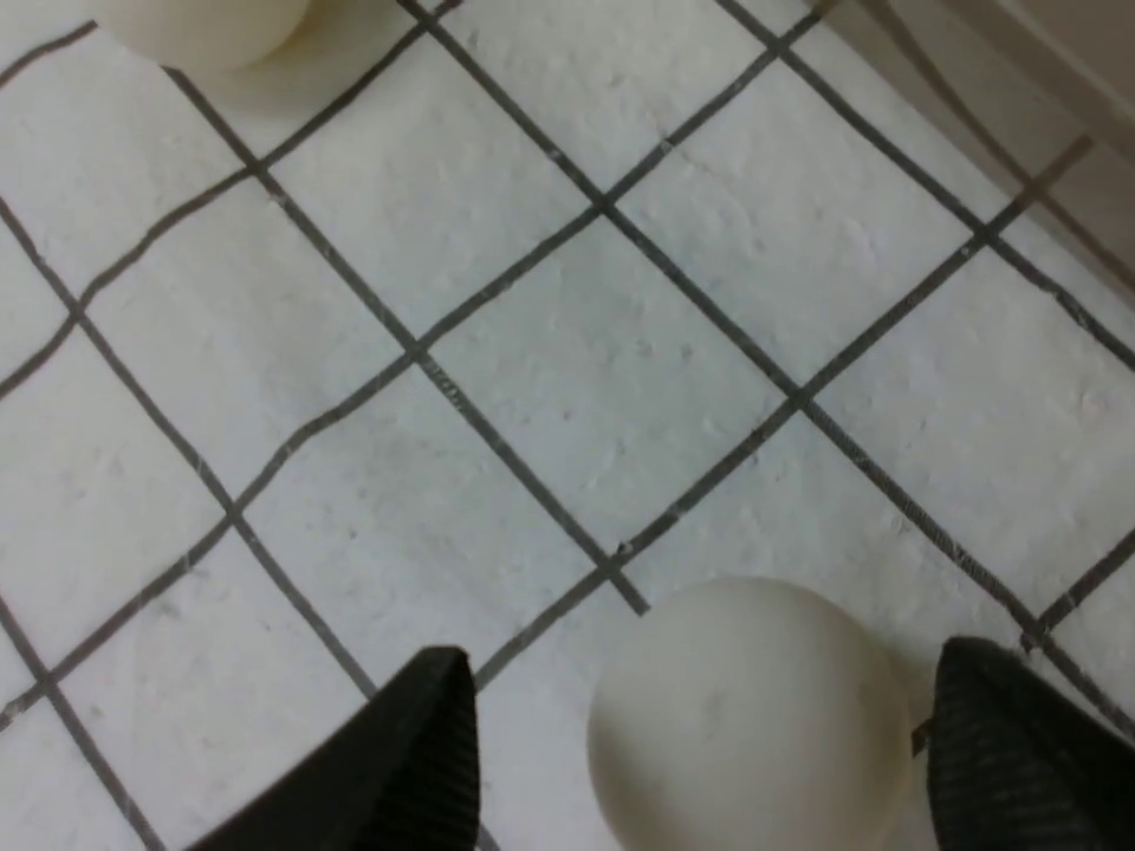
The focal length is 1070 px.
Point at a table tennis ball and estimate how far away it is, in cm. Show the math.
Pixel: (750, 716)
Edge pixels: (590, 714), (907, 714)
Span in the image = 907 - 590 = 317 px
Actual span: about 3.8 cm
Depth = focal length * actual span / span in the image = 1070 * 3.8 / 317 = 12.8 cm
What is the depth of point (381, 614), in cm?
16.4
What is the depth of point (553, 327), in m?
0.17
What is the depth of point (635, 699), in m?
0.12
